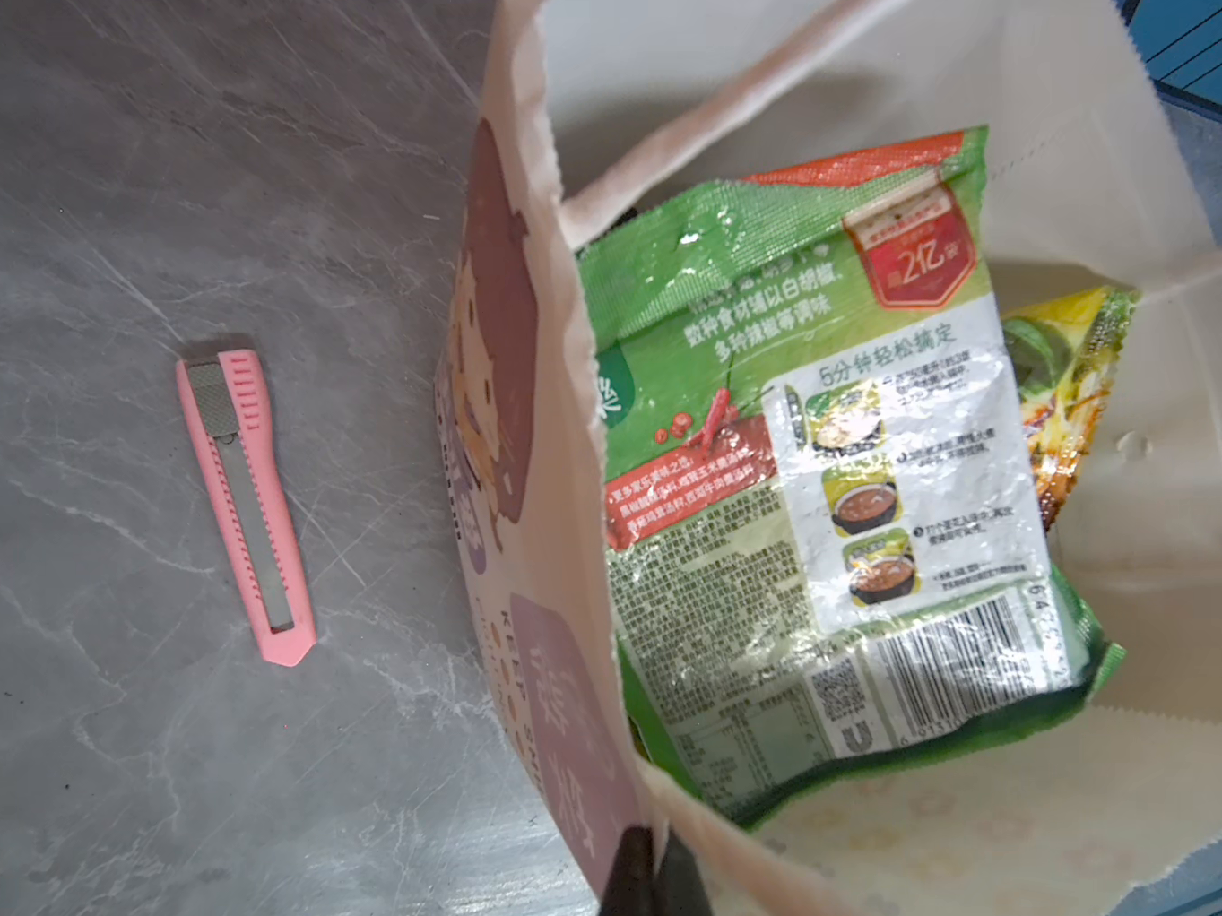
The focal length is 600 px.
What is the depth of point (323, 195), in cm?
31.6
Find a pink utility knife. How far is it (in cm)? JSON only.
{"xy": [225, 397], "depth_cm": 28.4}
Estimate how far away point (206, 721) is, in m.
0.286
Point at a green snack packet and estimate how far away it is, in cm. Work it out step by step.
Pixel: (853, 621)
Opposite edges: (780, 172), (888, 767)
Span in the image = √((888 - 780)² + (767 - 172)²) = 605 px
True span ≈ 13.9 cm
Distance = focal length · true span / span in the image = 600 · 13.9 / 605 = 13.8 cm
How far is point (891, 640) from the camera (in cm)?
15.1
